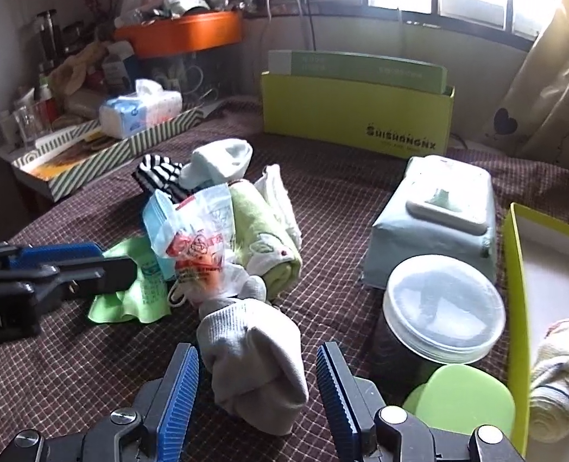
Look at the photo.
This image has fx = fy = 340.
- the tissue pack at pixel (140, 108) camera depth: 53.7 cm
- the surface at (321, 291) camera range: 25.0 cm
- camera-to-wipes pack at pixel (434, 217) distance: 21.8 cm
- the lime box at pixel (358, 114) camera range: 42.7 cm
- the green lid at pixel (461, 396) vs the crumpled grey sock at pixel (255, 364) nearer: the green lid
